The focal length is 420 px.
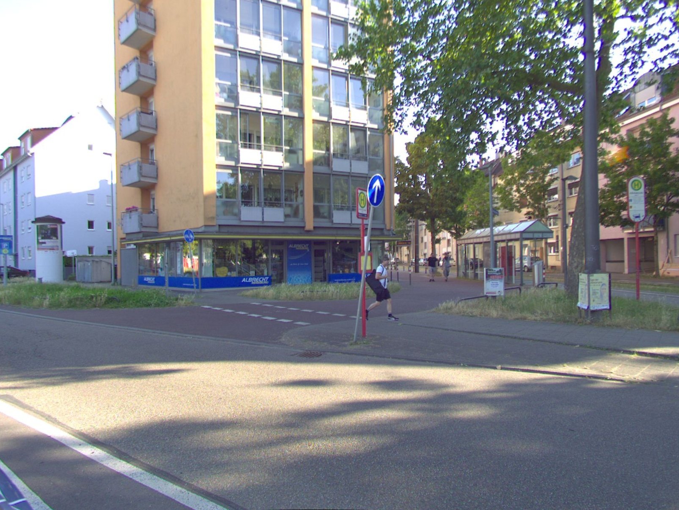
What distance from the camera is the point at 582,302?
11072 millimetres

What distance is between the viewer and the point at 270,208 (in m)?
22.6

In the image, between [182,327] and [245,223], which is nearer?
[182,327]

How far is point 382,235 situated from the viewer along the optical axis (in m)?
24.2

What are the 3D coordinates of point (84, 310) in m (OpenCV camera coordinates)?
(-8.85, 1.87, 14.27)

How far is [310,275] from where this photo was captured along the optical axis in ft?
77.0

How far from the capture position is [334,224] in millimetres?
22743

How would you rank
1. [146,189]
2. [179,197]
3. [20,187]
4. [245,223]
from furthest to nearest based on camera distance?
1. [20,187]
2. [146,189]
3. [179,197]
4. [245,223]

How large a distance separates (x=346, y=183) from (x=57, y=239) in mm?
17260

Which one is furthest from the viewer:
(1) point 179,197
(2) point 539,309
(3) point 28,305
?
(1) point 179,197

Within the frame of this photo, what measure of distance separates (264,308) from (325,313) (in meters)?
2.47

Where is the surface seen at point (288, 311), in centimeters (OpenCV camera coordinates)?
(-163, 176, 1349)

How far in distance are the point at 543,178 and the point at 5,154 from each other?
201ft

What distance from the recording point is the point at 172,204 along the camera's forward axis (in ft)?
74.0

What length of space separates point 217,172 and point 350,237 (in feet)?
25.4

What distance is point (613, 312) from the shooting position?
10.7m

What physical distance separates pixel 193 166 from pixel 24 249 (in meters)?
35.0

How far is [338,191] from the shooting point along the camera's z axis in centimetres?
2449

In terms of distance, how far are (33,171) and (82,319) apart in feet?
126

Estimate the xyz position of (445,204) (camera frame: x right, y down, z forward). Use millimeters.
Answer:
(7638, -3553, 31058)

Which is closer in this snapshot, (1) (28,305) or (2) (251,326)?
(2) (251,326)

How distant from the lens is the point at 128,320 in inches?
462

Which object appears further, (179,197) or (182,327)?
(179,197)
